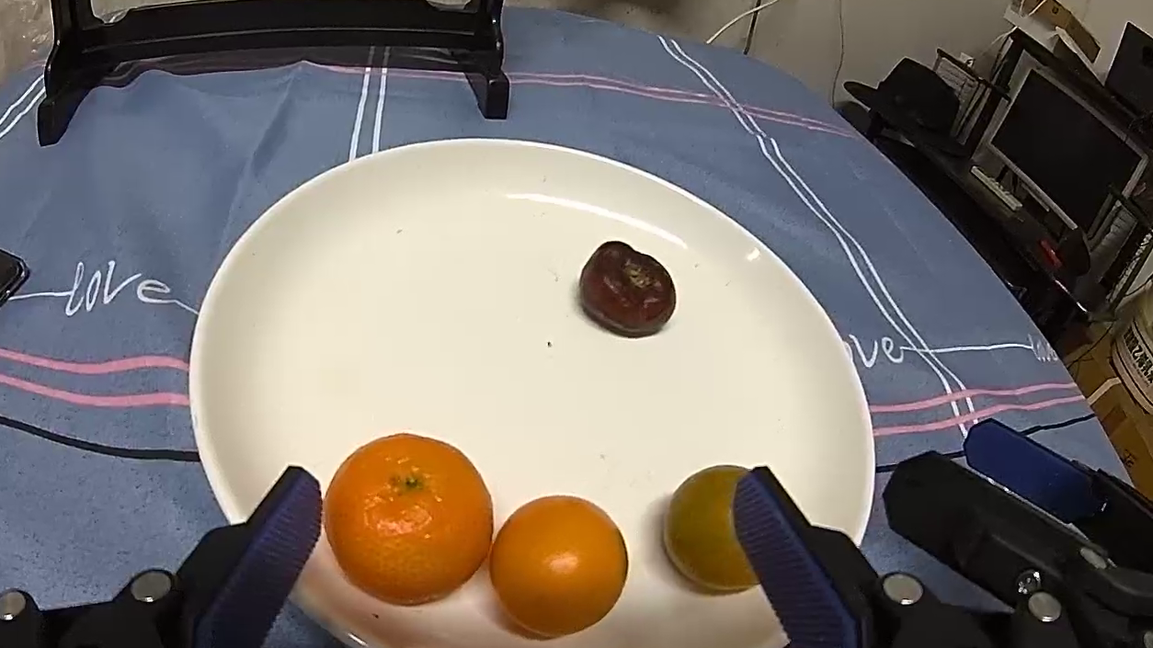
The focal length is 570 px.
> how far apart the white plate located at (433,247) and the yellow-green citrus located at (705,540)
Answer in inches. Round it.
7 in or so.
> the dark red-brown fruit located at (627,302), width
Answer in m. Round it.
About 0.04 m.
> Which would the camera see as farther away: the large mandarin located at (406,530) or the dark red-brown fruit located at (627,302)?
It's the dark red-brown fruit.
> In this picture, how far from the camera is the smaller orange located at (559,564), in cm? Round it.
It's roughly 13 cm from the lens.
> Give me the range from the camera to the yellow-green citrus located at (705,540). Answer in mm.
Approximately 146 mm.
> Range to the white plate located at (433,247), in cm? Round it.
That's 25 cm.
